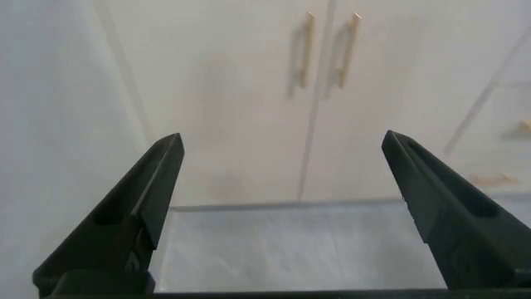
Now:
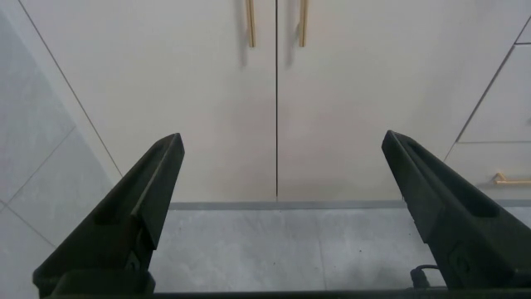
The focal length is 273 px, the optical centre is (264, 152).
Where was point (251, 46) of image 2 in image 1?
[302, 87]
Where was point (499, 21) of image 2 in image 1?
[479, 73]
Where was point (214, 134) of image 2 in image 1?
[258, 152]
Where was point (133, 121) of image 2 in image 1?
[193, 142]
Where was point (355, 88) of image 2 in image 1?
[375, 117]
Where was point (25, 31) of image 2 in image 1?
[122, 76]
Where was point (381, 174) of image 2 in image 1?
[386, 179]
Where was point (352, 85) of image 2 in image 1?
[372, 115]
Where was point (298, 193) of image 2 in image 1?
[318, 195]
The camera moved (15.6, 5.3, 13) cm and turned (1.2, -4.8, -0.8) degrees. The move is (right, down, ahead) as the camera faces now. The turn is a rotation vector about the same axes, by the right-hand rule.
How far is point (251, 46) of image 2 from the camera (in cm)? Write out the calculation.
In image 1: (302, 87)
Lens distortion: small
Without the rotation = (302, 87) rotated by (-1.2, 4.8, 0.8) degrees = (326, 93)
Shift in x = 326 − 251 = 75 px
Pixels from centre = 326 − 264 = 62 px
Depth = (focal length × move right − pixels from centre × move ahead) / shift = (273 × 15.6 − 62 × 13) / 75 = (4258.8 − 806) / 75 = 3452.8 / 75 = 46.0 cm
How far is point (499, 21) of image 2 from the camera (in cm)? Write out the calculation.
In image 1: (479, 73)
Lens distortion: small
Without the rotation = (479, 73) rotated by (-1.2, 4.8, 0.8) degrees = (518, 77)
Shift in y = 77 − 21 = 56 px
Pixels from centre = 77 − 152 = -75 px
Depth = (focal length × move down − pixels from centre × move ahead) / shift = (273 × 5.3 − (-75) × 13) / 56 = (1446.9 − (-975)) / 56 = 2421.9 / 56 = 43.2 cm
